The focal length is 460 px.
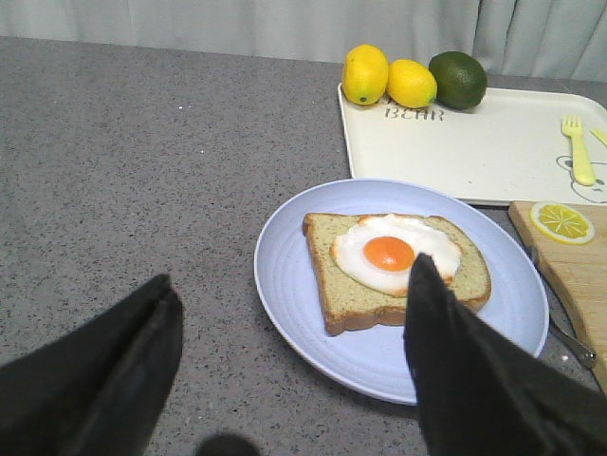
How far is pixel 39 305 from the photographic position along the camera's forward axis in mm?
344

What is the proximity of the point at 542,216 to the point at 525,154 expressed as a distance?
14.7 centimetres

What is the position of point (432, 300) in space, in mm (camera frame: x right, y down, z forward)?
(28, 21, 102)

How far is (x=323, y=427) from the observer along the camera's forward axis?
29.4 cm

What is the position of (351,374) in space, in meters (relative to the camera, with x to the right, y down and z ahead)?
(0.031, 0.110, 0.307)

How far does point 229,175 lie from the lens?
0.49 m

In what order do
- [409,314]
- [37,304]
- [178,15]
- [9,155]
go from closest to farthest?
[409,314]
[37,304]
[9,155]
[178,15]

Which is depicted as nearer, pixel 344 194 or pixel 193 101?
pixel 344 194

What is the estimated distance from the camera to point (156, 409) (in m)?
0.10

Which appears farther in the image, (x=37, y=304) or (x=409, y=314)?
(x=37, y=304)

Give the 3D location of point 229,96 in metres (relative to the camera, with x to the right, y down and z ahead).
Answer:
(-0.101, -0.147, 0.623)

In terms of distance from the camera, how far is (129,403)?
0.08m

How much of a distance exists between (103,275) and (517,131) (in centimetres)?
51.9

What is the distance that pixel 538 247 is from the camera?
41.6 centimetres

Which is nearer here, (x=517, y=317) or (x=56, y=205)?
(x=517, y=317)

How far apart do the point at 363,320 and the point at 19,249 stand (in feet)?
0.93

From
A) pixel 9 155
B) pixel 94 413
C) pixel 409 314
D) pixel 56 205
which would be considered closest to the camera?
pixel 94 413

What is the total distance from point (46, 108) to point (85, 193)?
0.595 ft

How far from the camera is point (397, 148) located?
1.813ft

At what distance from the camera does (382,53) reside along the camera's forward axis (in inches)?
24.17

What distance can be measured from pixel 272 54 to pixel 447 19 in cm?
27.0

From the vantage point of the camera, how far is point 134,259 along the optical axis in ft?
1.27

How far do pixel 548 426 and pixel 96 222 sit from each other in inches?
16.27
